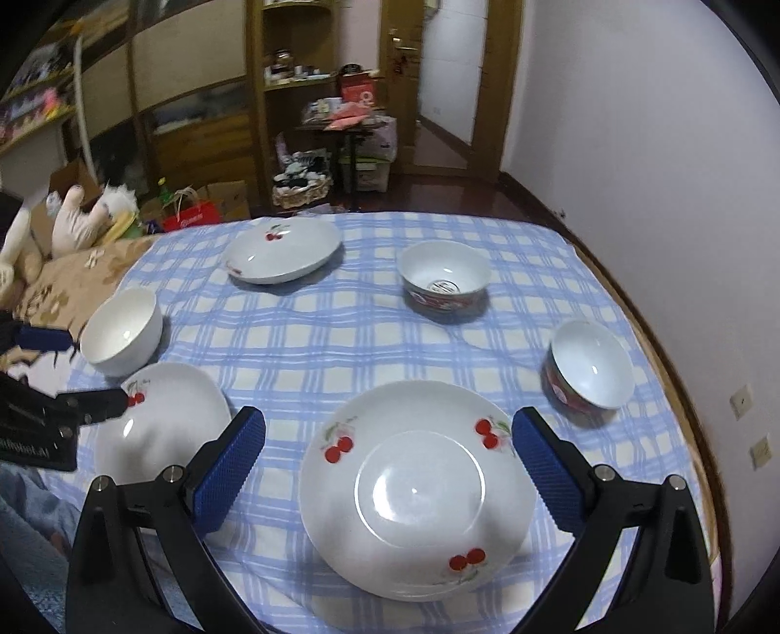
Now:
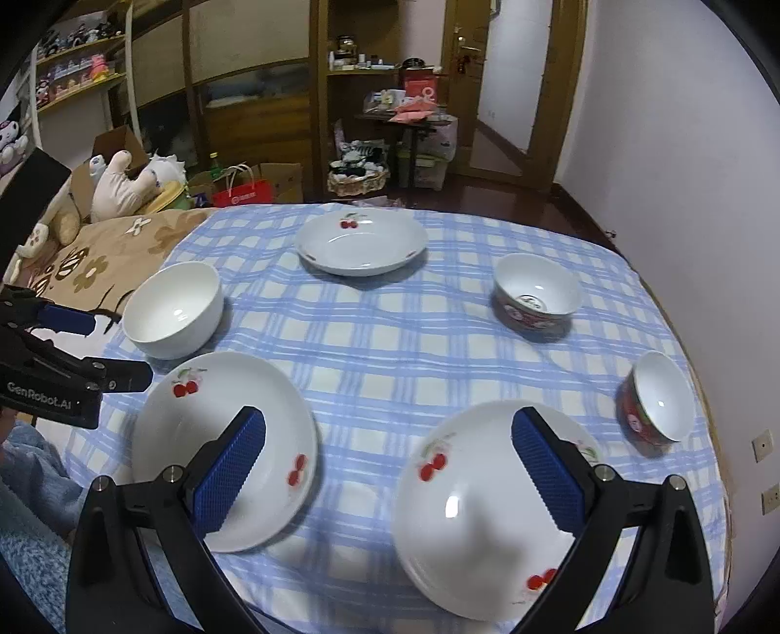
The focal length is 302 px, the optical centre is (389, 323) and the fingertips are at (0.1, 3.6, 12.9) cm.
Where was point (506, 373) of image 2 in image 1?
[411, 357]
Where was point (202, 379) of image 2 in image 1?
[147, 389]
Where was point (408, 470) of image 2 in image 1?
[310, 453]
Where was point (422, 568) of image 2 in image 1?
[336, 549]
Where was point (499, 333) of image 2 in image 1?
[406, 319]
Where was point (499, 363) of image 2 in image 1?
[405, 347]
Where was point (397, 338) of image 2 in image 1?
[308, 335]
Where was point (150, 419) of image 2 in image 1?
[108, 429]
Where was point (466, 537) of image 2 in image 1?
[379, 517]
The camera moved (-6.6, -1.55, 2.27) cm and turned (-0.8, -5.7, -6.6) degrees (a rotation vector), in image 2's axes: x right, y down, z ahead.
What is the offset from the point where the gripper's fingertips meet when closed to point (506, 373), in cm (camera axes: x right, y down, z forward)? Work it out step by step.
Match in image 1: (411, 357)
Lens distortion: too large to triangulate
Depth ≈ 27.7 cm
Right of the camera ≈ 11.4 cm
Down from the camera ≈ 4.9 cm
From the fingertips = (right, down, depth) - fingertips = (11.4, 4.9, 27.7) - (0.1, 3.6, 12.9) = (11.3, 1.3, 14.8) cm
Would the fingertips close on that exact spot? no
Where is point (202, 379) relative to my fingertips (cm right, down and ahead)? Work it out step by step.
Match in image 1: (147, 389)
Lens distortion: too large to triangulate
Depth ≈ 25.9 cm
Right of the camera ≈ -18.9 cm
Down from the camera ≈ 5.7 cm
From the fingertips = (right, down, depth) - fingertips = (-18.9, 5.7, 25.9) - (0.1, 3.6, 12.9) = (-19.0, 2.1, 13.0) cm
Would the fingertips close on that exact spot? no
